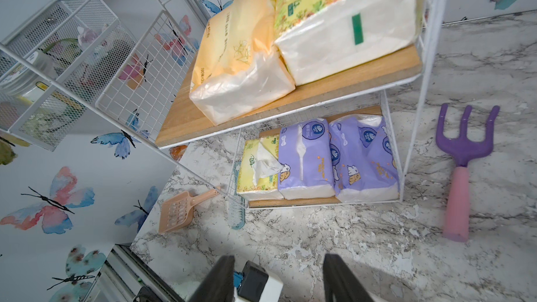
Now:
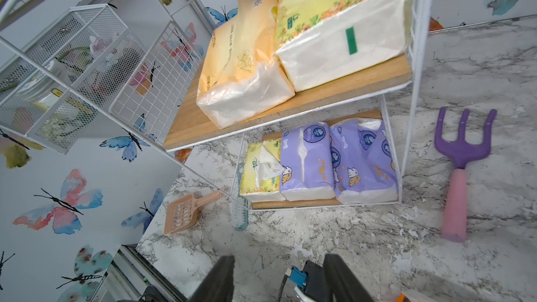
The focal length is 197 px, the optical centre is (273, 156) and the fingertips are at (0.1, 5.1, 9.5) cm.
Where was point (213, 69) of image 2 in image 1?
[207, 61]
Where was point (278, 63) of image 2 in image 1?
[278, 54]
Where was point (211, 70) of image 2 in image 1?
[205, 62]
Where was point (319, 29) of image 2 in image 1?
[322, 15]
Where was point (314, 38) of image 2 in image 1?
[317, 26]
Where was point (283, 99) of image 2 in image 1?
[282, 93]
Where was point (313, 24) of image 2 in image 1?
[316, 10]
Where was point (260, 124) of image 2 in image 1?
[257, 120]
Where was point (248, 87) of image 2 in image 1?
[244, 80]
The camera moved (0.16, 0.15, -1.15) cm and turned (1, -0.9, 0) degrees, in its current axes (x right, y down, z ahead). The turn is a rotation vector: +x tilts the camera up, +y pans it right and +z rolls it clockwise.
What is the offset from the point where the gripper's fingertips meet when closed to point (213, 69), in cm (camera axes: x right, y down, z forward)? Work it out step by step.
Match in image 1: (207, 61)
Lens distortion: small
Without the rotation = (207, 61) rotated by (-1, 0.9, 0) degrees = (211, 66)
Disparity in y = 66 - 69 = -3 px, too small to triangulate
Estimated depth ≈ 20.7 cm
Right of the camera ≈ -6.3 cm
Down from the camera ≈ -8.5 cm
From the fingertips = (right, down, depth) - fingertips = (-6.3, -8.5, 20.7) - (0.1, 5.1, 9.5) = (-6.4, -13.6, 11.2) cm
Between the fingers? no
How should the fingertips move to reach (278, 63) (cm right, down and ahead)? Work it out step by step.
Match in image 1: (278, 54)
Lens distortion: small
Without the rotation = (278, 54) rotated by (-1, 0.9, 0) degrees = (281, 58)
Disparity in y = 58 - 63 = -5 px, too small to triangulate
Estimated depth ≈ 16.7 cm
Right of the camera ≈ 0.4 cm
Down from the camera ≈ -7.3 cm
From the fingertips = (right, down, depth) - fingertips = (0.4, -7.3, 16.7) - (0.1, 5.1, 9.5) = (0.3, -12.4, 7.2) cm
Between the fingers? no
